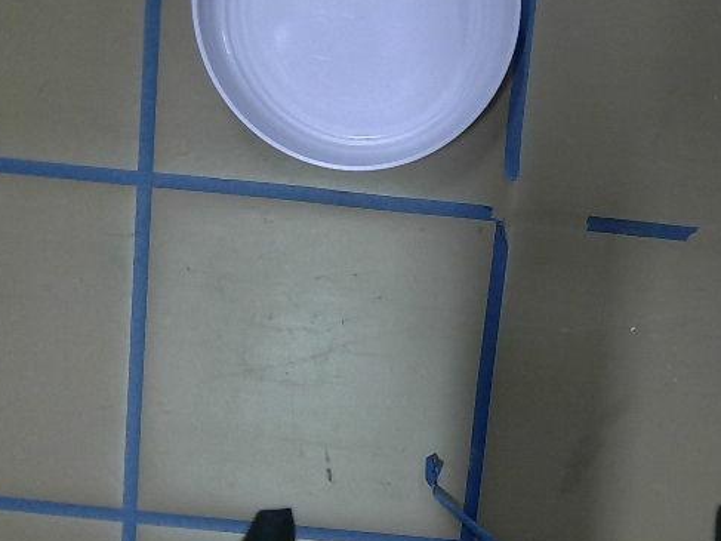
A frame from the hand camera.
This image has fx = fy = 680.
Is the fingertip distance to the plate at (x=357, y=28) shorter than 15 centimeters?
no
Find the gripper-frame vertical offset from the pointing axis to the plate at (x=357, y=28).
18.1 centimeters up
